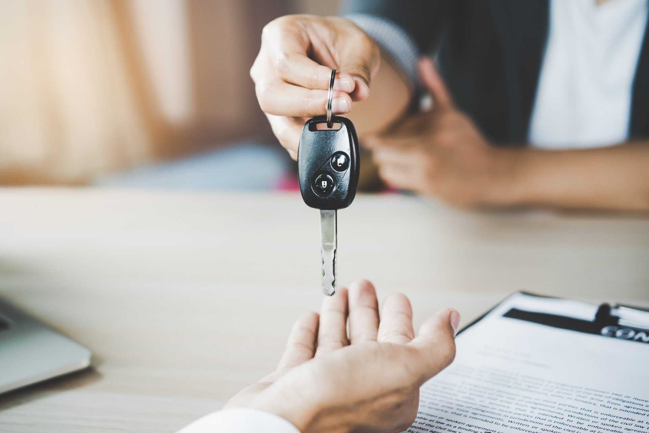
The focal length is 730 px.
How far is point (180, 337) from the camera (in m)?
0.463
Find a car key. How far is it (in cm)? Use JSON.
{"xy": [328, 178], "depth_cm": 38.7}
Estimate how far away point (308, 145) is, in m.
0.394
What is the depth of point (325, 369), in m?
0.336
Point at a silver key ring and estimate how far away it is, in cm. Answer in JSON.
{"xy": [330, 98], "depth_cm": 38.2}
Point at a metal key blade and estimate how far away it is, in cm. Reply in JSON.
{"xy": [328, 250], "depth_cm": 39.7}
